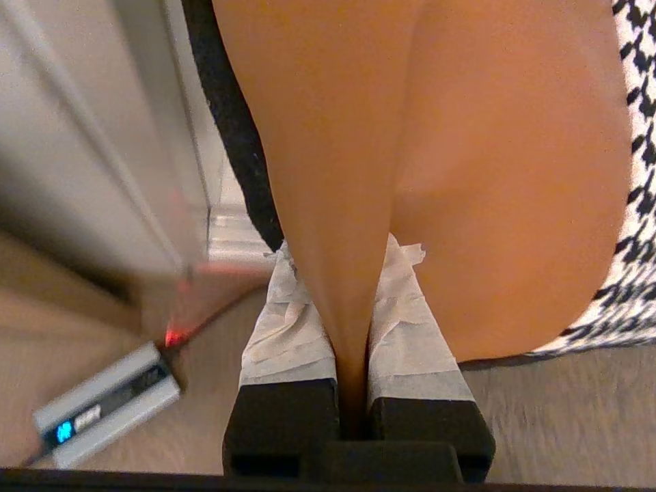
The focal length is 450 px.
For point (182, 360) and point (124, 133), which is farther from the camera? point (182, 360)
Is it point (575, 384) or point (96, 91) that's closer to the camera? point (96, 91)
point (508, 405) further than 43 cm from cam yes
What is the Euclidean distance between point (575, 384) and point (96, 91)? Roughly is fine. 98 cm
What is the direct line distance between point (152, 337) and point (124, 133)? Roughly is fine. 51 cm
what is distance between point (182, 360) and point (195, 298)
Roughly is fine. 11 cm
